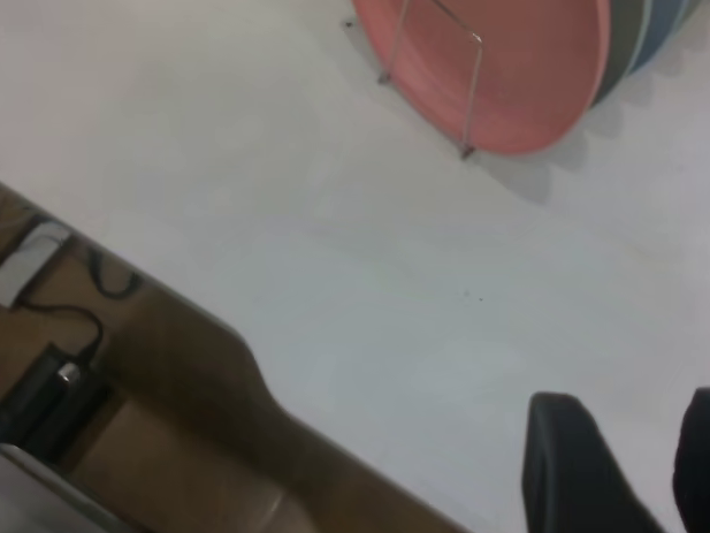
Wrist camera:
The distance between the lens and point (116, 58) is 511 millimetres.
Along the camera's viewing axis, point (163, 94) is 500 millimetres out.
The direct distance between point (163, 94) and point (112, 418) works out to 904 millimetres.
Straight-line distance, point (169, 162) to point (415, 68): 182 millimetres.
Point (382, 74) lies at roughly 514 millimetres from the camera.
